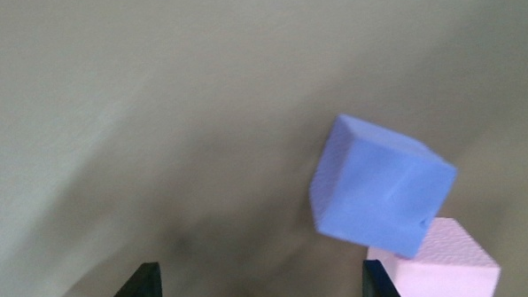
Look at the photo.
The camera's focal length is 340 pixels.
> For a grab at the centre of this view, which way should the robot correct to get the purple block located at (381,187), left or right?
right
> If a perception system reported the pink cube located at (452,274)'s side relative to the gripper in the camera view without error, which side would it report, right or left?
right
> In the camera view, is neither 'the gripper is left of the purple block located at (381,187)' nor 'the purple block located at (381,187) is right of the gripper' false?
yes
